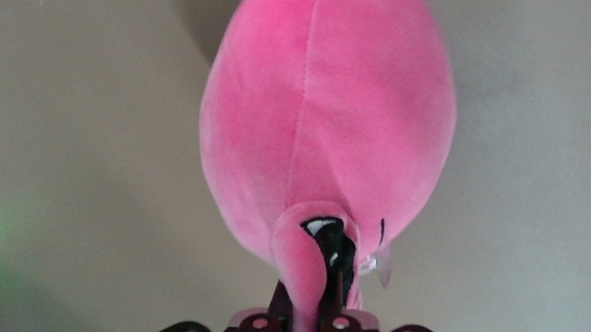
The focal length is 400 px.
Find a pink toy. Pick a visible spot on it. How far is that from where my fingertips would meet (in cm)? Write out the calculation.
Where the fingertips would meet: at (310, 311), depth ≈ 16.4 cm
Pink toy: at (328, 110), depth ≈ 18.2 cm
Ahead = object depth - fingertip depth = 18.2 - 16.4 = 1.8 cm
Right of the fingertips ≈ 0.7 cm
Down from the fingertips ≈ -8.4 cm
Distance = √(ahead² + right² + down²) = √(1.8² + 0.7² + (-8.4)²) = 8.6 cm
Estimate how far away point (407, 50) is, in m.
0.20
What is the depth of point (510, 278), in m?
0.42
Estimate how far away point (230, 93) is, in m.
0.21
